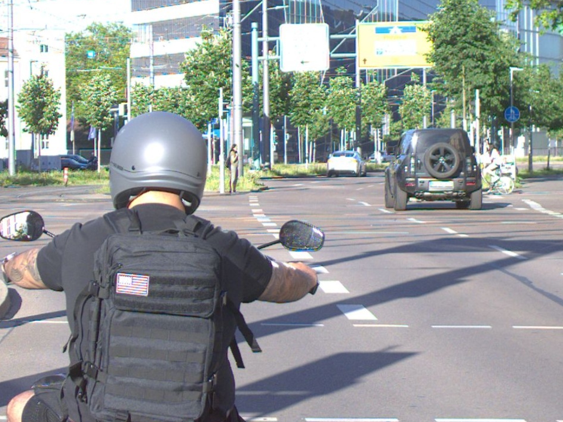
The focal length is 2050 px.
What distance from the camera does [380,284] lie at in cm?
2174

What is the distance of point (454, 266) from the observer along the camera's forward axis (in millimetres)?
24889

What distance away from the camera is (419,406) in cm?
1210

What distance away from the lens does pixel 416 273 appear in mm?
23645

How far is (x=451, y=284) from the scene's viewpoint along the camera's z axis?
2182 centimetres

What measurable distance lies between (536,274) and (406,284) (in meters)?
2.70

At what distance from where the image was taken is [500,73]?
245 feet

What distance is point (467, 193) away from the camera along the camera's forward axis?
46.7 m

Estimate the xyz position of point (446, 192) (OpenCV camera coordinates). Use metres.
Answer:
(3.74, -0.42, 46.59)

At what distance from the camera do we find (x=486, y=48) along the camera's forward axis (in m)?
74.3

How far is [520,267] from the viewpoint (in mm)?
25020

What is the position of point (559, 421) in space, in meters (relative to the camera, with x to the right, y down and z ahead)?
(1.54, 1.16, 11.45)

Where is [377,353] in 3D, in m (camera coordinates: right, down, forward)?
(0.71, 1.04, 15.05)
